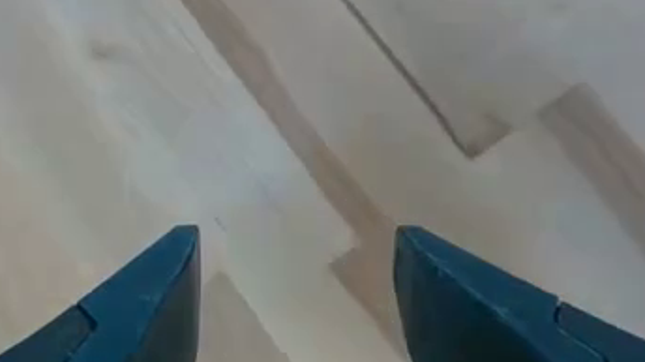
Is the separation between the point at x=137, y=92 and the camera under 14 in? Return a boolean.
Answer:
True
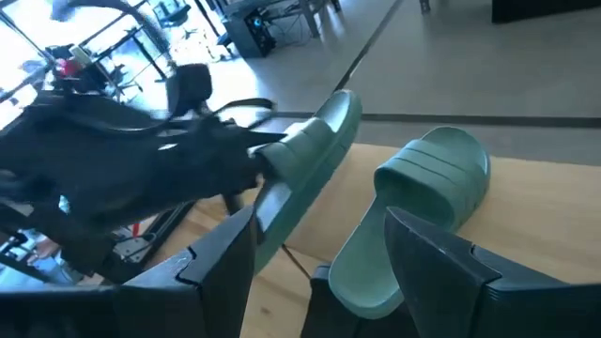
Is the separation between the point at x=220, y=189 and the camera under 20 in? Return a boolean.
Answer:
True
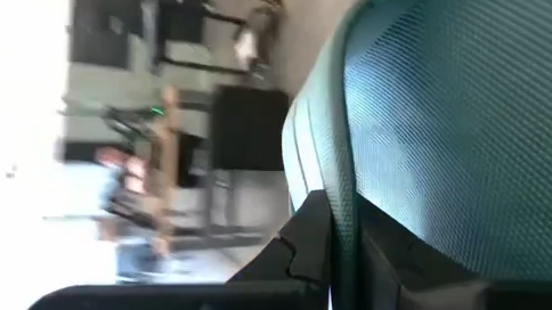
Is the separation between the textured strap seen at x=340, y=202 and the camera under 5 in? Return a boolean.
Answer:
True
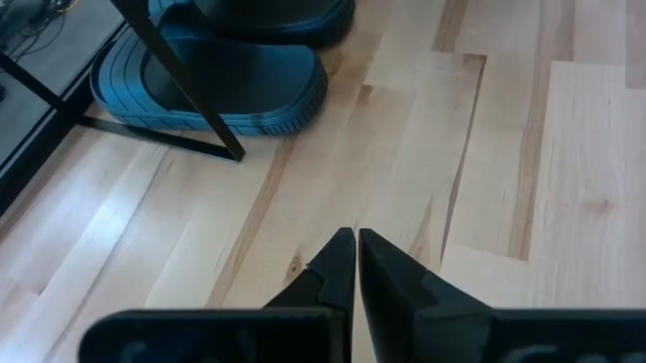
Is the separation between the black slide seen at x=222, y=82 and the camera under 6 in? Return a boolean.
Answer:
False
